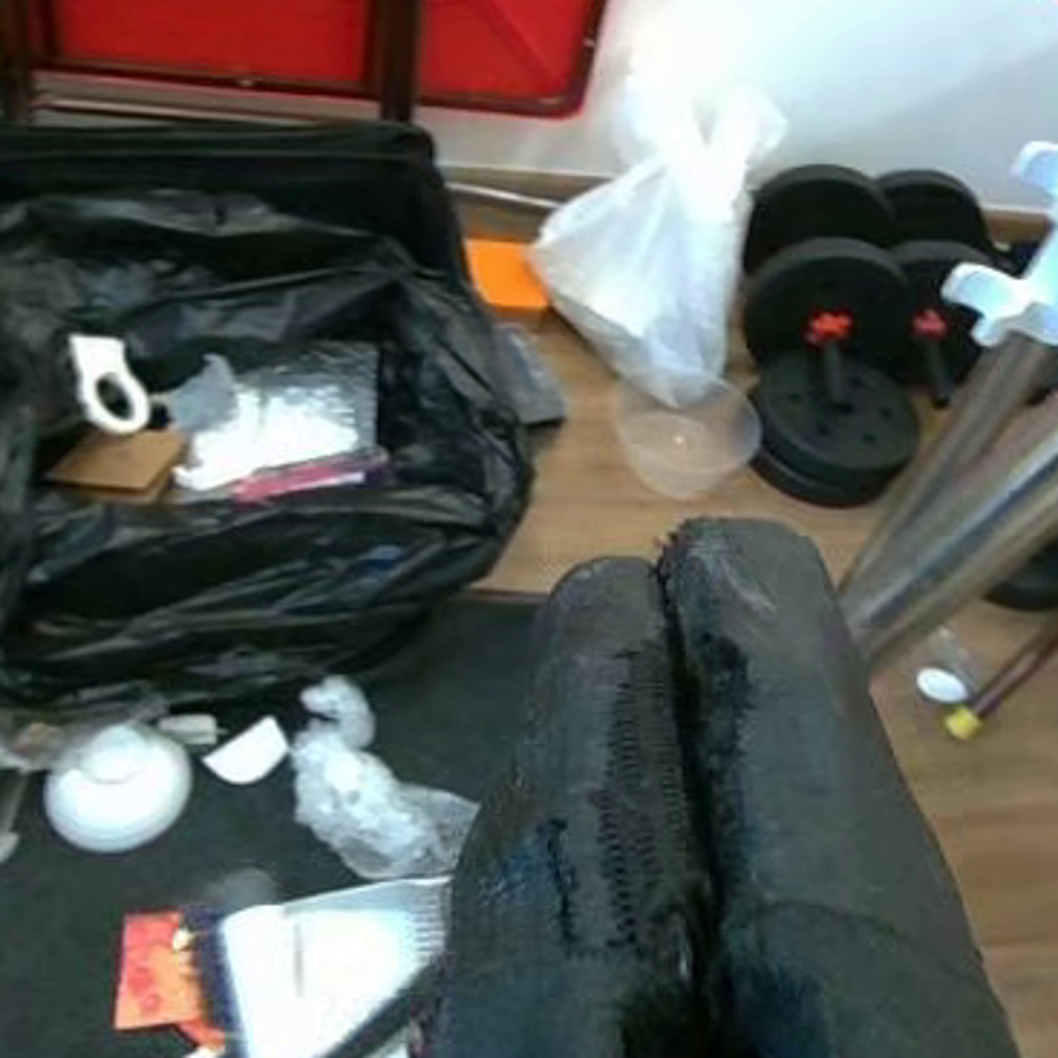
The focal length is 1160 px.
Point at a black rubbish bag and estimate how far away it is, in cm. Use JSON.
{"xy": [53, 598], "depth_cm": 79.0}
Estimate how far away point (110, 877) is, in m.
0.788
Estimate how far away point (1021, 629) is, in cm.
117.1
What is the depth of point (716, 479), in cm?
119.1
